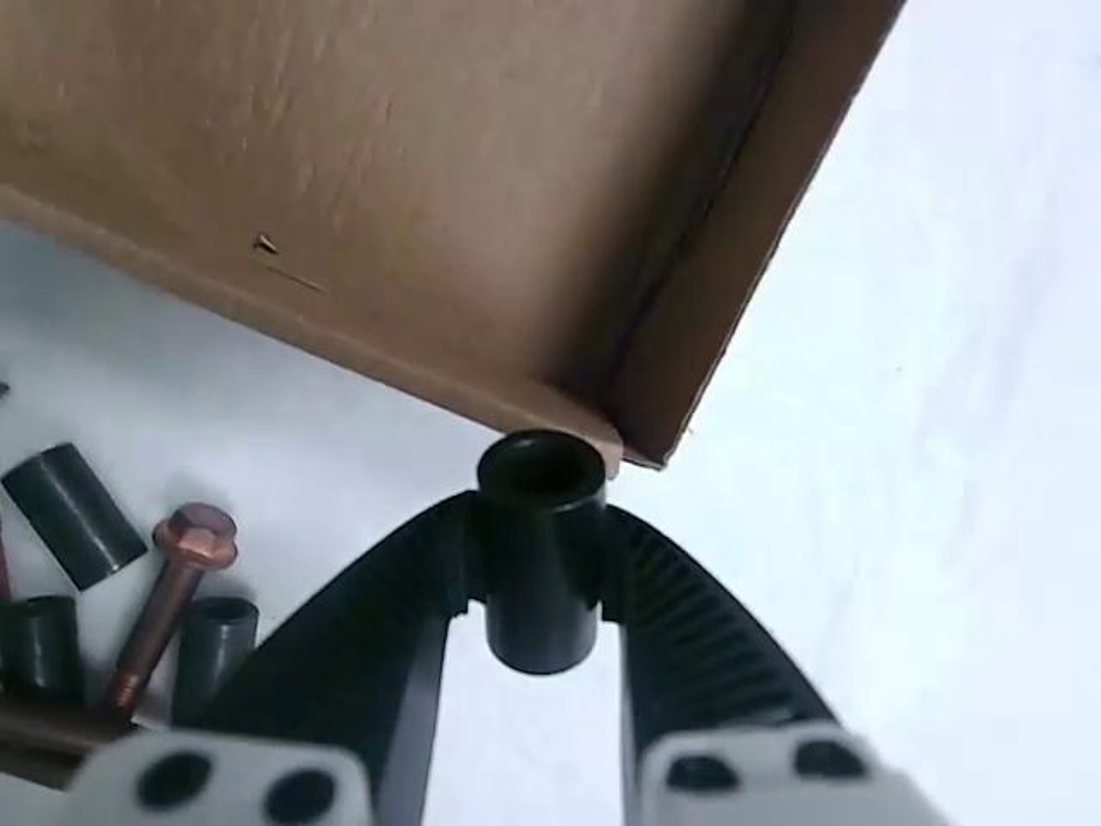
Order the box at <429, 190> and the upright black sleeve at <541, 553> by distance to the camera: which is closest?
upright black sleeve
How long would the upright black sleeve at <541, 553> be if I held it up to a ruler, in centimetres? Round it.
4
Would you mind estimating how wide the upright black sleeve at <541, 553> is, in centimetres? Round it.
2
